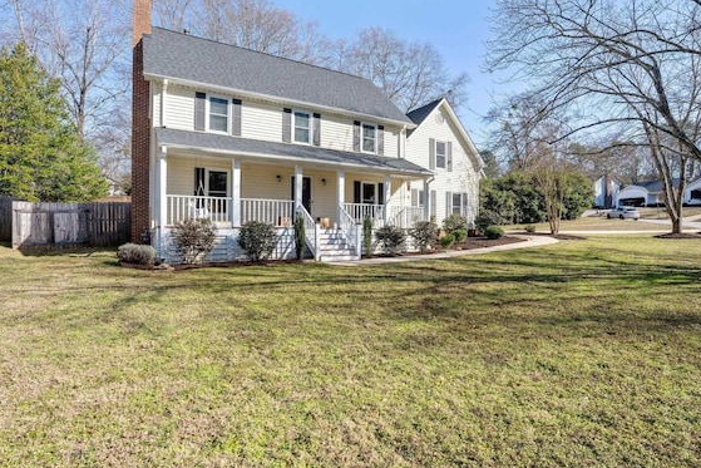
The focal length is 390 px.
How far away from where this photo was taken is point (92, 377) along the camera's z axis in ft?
12.4

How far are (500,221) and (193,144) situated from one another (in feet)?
86.0

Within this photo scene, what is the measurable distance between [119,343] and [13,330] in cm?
155

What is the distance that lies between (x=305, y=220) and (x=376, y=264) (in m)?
3.03

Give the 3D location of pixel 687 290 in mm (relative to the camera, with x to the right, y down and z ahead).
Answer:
(6749, 1124, 7698)

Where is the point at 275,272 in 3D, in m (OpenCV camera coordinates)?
(-1.93, 1.00, 10.10)

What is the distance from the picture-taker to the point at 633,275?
31.0ft

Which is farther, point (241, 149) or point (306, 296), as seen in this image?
point (241, 149)

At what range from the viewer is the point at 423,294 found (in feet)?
25.1

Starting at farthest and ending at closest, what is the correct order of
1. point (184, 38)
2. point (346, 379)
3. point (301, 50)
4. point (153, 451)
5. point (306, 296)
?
1. point (301, 50)
2. point (184, 38)
3. point (306, 296)
4. point (346, 379)
5. point (153, 451)

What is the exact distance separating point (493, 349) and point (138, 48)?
16.0m

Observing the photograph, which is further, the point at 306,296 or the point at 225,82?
the point at 225,82

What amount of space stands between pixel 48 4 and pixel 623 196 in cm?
7468

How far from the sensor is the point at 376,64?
107 ft

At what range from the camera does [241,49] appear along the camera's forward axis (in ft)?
56.9

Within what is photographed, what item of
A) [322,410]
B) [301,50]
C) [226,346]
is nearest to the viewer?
[322,410]

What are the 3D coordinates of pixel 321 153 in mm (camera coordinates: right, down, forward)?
(-1103, -3118, 15124)

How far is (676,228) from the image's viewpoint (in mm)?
20869

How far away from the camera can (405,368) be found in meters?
4.13

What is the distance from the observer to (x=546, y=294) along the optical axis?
297 inches

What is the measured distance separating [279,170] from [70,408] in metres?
13.1

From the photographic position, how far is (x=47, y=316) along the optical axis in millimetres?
5611

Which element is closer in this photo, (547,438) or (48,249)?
(547,438)
